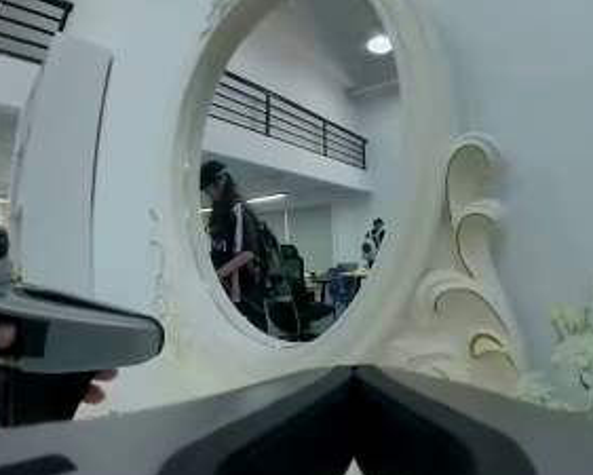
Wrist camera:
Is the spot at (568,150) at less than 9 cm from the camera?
No
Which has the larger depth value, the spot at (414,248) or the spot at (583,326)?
The spot at (414,248)
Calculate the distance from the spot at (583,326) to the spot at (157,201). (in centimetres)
Approximately 66.4 cm
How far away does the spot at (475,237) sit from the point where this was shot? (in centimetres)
Approximately 25.3 cm
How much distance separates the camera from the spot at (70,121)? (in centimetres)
Approximately 103.0 cm
